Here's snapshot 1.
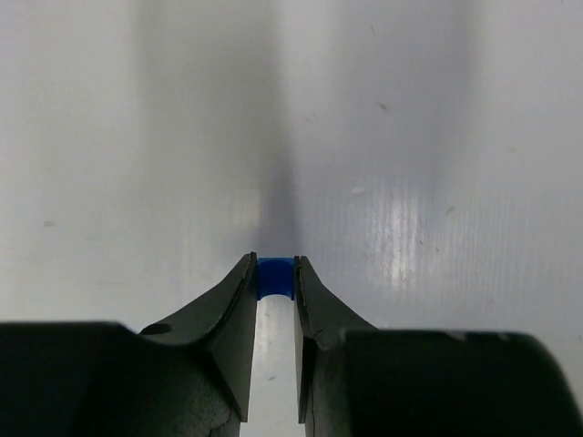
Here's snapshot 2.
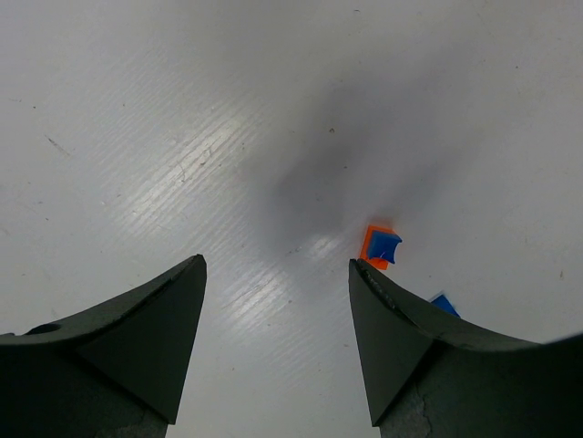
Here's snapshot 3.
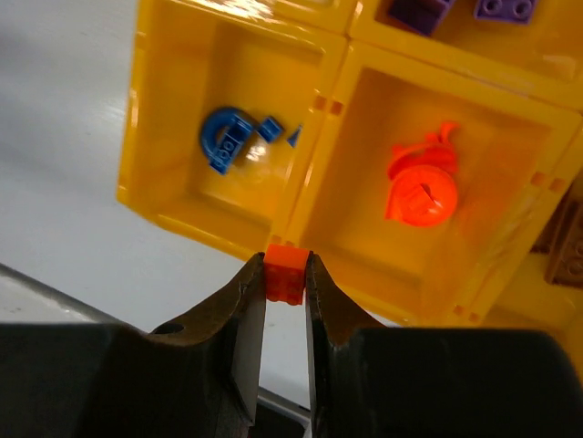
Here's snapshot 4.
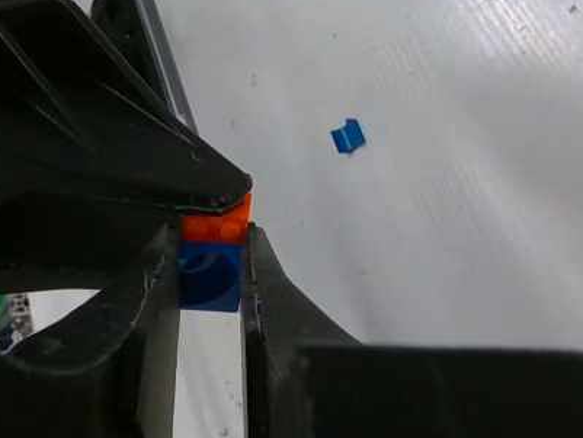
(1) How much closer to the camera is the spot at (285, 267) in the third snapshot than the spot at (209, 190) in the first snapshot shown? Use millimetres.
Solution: 41 millimeters
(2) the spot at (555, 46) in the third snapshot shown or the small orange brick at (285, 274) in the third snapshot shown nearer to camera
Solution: The small orange brick at (285, 274) in the third snapshot shown
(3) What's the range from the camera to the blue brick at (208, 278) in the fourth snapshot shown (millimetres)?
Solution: Roughly 139 millimeters
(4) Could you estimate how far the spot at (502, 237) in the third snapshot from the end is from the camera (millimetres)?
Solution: Roughly 223 millimeters
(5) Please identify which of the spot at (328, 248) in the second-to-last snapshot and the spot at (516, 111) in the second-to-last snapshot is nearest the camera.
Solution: The spot at (516, 111) in the second-to-last snapshot
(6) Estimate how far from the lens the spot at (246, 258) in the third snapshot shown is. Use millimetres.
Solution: Roughly 282 millimeters
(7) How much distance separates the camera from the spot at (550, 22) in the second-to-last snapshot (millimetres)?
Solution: Roughly 217 millimeters
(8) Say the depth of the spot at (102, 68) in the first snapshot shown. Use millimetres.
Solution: Roughly 167 millimeters
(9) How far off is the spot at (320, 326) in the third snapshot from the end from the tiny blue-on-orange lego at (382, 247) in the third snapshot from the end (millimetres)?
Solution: Roughly 70 millimeters
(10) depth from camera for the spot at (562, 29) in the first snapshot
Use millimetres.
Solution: Roughly 151 millimeters
